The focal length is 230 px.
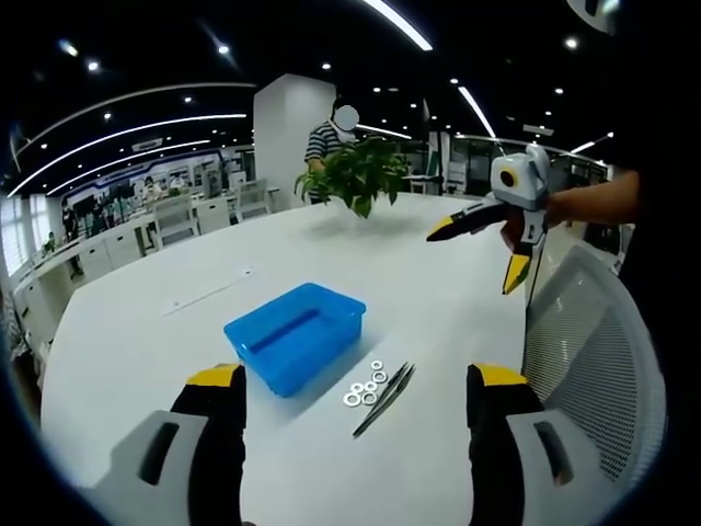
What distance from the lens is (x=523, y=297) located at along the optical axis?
1.287 feet

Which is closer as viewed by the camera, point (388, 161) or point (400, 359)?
point (400, 359)

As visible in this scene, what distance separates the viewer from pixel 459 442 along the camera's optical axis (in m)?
0.165

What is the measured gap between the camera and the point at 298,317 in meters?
0.371

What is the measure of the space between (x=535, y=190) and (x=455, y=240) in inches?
20.96

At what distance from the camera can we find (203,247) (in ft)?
2.465

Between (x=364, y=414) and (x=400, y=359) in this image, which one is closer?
(x=364, y=414)

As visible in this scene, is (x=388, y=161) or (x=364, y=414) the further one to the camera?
(x=388, y=161)

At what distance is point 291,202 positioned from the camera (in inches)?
124.49

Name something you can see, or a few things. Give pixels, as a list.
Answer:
- mesh chair (592, 362)

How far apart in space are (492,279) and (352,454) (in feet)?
1.530

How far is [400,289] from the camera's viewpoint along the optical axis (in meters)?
0.455

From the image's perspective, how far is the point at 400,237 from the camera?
30.11 inches

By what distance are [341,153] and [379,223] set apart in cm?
32.7

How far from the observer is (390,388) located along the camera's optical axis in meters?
0.244

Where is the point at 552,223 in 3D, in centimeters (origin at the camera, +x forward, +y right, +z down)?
(23.5, 28.0, -5.8)

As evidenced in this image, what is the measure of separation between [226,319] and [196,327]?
62 mm

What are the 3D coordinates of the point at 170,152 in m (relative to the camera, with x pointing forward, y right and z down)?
(3.840, -4.574, -2.754)
